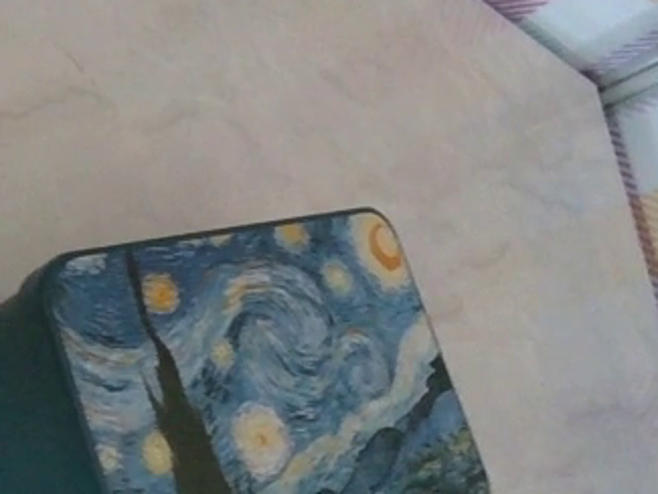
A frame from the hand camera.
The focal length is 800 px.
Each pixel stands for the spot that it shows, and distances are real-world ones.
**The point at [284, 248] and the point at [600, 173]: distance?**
They're about 560 millimeters apart.

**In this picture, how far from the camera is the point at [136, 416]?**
Maybe 212 millimeters.

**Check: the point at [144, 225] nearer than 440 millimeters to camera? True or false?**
true

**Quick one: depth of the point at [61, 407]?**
Somewhere near 202 millimeters.

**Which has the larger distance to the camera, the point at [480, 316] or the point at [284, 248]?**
The point at [480, 316].

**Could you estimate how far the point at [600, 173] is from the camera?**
It's about 774 millimeters away.

